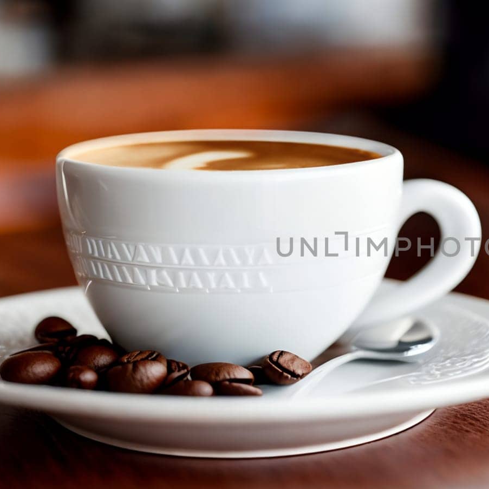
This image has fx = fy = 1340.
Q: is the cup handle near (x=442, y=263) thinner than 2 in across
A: yes
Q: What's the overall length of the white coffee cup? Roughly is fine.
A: roughly 4 in
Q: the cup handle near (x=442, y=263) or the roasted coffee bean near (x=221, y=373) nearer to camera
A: the roasted coffee bean
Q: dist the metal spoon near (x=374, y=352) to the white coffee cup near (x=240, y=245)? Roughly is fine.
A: roughly 2 in
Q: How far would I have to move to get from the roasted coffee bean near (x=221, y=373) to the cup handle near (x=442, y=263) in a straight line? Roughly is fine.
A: roughly 3 in
